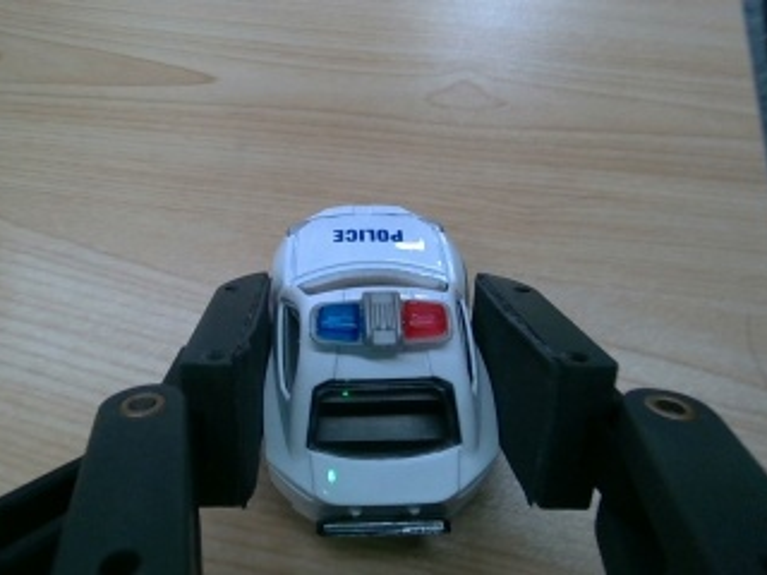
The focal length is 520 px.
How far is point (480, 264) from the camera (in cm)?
12.5
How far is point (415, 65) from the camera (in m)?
0.152
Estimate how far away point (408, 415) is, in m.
0.074
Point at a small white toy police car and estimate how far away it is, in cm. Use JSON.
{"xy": [379, 401], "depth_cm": 7.3}
